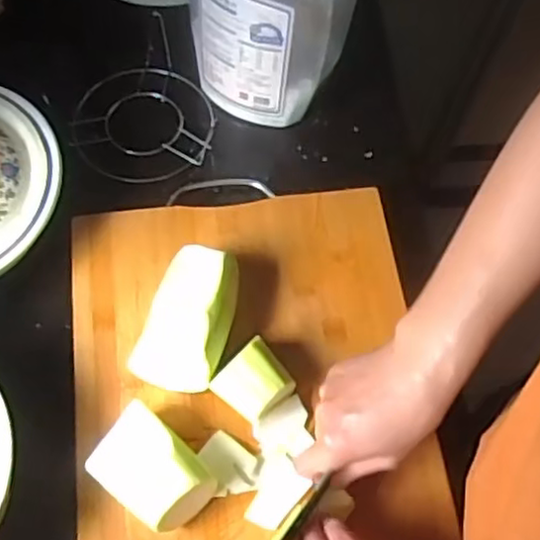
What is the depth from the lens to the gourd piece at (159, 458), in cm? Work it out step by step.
Edge pixels: (108, 430), (198, 513)
True span across the line of sight ≈ 9.1 cm
Span in pixels = √((198 − 108)² + (513 − 430)²) = 122 px
Focal length ≈ 670 px
Depth = focal length × true span / span in pixels = 670 × 9.1 / 122 = 50.0 cm
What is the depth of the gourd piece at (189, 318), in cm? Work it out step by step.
Edge pixels: (219, 249), (162, 389)
True span across the line of sight ≈ 12.3 cm
Span in pixels = √((219 − 162)² + (389 − 249)²) = 151 px
Depth = focal length × true span / span in pixels = 670 × 12.3 / 151 = 54.6 cm
